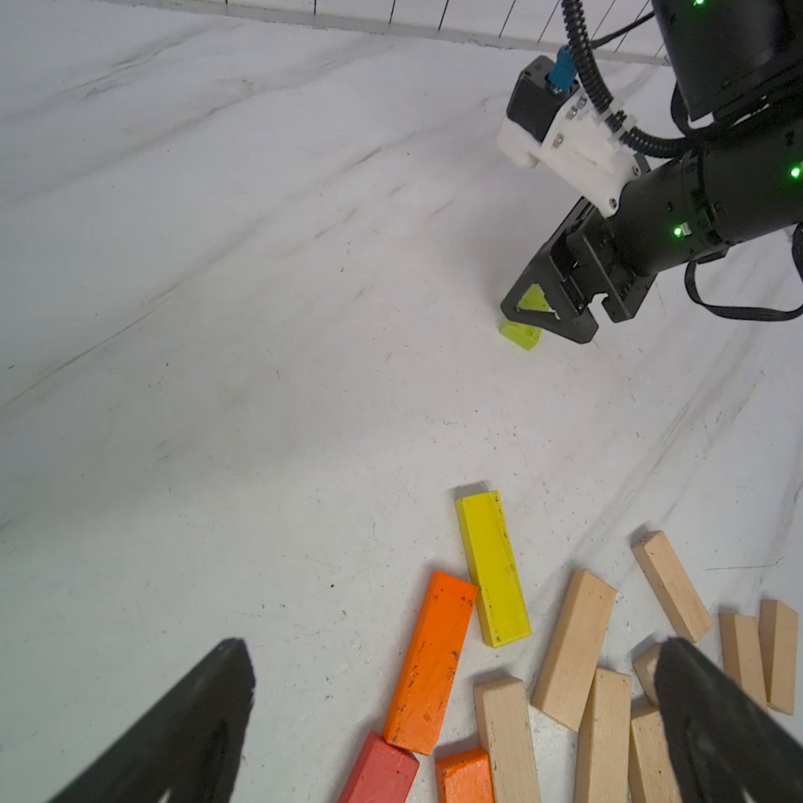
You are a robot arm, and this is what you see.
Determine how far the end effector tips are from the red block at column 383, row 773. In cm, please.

19.9 centimetres

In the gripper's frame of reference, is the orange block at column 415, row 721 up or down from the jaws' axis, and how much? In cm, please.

down 17.5 centimetres

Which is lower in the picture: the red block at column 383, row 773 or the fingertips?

the red block at column 383, row 773

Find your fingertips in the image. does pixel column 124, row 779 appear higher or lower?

lower

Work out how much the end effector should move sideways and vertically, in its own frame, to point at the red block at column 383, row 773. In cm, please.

left 3.2 centimetres, then down 18.4 centimetres

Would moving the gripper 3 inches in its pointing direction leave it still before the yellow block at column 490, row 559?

yes

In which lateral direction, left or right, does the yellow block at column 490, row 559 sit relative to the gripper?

right

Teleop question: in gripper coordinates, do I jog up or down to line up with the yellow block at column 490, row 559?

down

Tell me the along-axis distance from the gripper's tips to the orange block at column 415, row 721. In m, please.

0.088 metres

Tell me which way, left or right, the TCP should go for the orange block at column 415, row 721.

left

